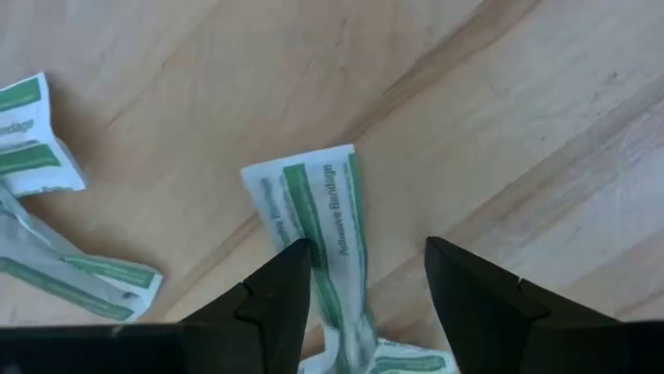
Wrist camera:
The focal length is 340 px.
Query: Would the white packet seen at 39,169 need to move right or left in this photo to end up aligned with the gripper?
Result: Right.
Query: In image coordinates, is the green-and-white packet seen at 303,186 located right or left of the white packet seen at 39,169?
Result: Right.
